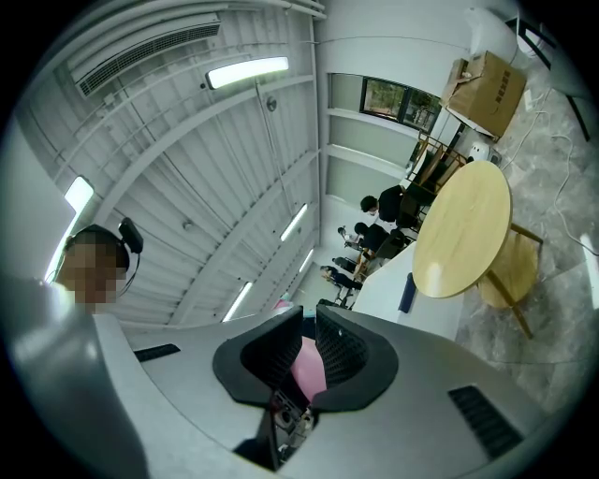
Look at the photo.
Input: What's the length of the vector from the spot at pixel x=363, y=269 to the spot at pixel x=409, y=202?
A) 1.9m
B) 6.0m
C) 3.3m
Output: C
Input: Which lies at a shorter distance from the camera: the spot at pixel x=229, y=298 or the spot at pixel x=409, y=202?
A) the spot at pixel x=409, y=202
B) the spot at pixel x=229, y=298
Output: A
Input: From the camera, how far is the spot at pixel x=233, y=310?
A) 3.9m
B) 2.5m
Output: B
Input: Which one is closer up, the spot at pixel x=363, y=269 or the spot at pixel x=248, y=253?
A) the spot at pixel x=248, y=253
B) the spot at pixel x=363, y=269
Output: A
